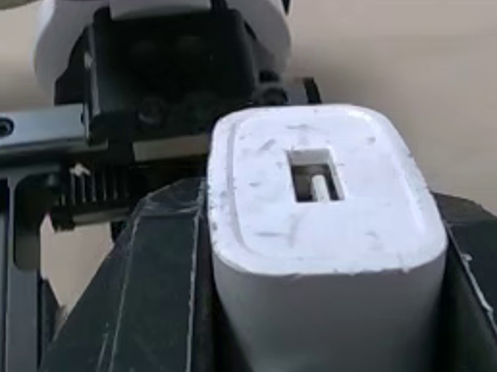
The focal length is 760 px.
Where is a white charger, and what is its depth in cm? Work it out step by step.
Position in the image: (320, 253)
Endpoints: (232, 337), (430, 337)
Apparent size = 430 − 232 = 198 px
True size ≈ 1.8 cm
Depth = focal length × true size ÷ apparent size = 760 × 1.8 ÷ 198 = 6.9 cm
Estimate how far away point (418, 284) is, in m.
0.067
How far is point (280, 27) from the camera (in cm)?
21.2
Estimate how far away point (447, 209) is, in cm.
8.0
